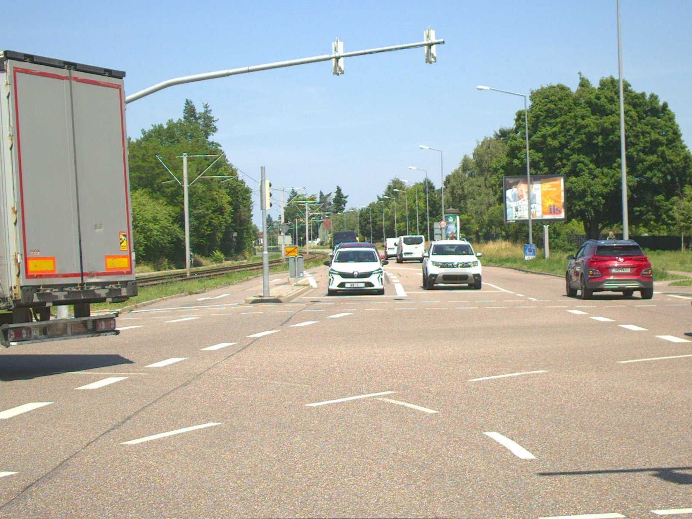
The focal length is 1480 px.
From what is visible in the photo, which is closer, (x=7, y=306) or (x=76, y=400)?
(x=76, y=400)

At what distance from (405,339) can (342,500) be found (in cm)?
1421

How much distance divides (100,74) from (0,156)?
173cm

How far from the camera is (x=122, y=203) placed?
1865cm

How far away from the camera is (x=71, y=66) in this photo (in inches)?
701

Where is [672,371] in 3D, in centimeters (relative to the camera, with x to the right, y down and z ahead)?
(379, 130, 1722)

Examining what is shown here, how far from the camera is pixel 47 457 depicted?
10.8m

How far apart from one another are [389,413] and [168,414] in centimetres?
199

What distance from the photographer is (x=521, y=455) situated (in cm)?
1050

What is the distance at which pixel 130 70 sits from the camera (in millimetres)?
18668

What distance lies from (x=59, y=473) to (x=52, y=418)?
340 centimetres

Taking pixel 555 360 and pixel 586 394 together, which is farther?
pixel 555 360

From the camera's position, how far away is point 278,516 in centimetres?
827

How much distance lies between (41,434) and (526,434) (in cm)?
394

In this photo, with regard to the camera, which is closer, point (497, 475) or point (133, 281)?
point (497, 475)

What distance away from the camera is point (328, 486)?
9285 millimetres

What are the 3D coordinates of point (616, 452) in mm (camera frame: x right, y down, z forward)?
(1939, 1370, 10602)

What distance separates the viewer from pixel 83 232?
58.3 ft

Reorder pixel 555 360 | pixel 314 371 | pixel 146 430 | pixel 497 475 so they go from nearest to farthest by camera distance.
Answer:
pixel 497 475 → pixel 146 430 → pixel 314 371 → pixel 555 360

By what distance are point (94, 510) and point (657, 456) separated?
4039mm

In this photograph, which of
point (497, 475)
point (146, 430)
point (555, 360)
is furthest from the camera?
point (555, 360)

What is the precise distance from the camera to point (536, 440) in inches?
447

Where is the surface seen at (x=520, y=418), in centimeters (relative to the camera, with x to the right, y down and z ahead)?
(150, 136, 1274)
